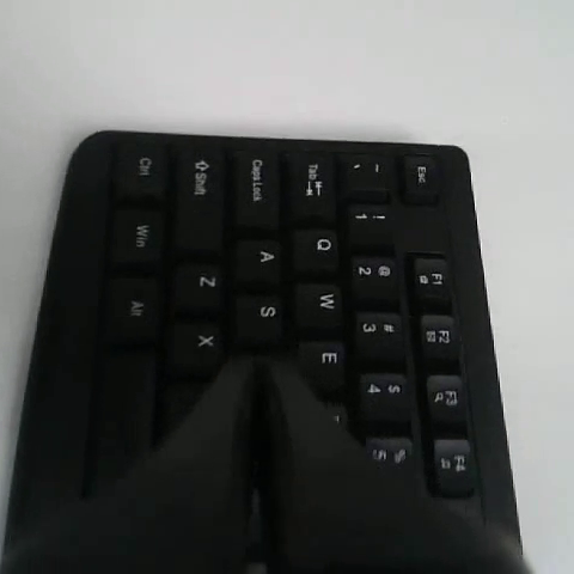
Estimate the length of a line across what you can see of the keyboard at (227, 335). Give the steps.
Actual size ≈ 14.3 cm
Endpoints: (35, 338), (490, 331)
Apparent size = √((490 − 35)² + (338 − 331)²) = 455 px
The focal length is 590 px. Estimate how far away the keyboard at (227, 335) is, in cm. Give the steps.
Depth = focal length × actual size ÷ apparent size = 590 × 14.3 ÷ 455 = 18.5 cm
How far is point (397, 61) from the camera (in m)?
0.246
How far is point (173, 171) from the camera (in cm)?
19.7
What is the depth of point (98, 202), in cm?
19.3
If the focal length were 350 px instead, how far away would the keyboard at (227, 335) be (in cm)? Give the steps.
Depth = focal length × actual size ÷ apparent size = 350 × 14.3 ÷ 455 = 11.0 cm
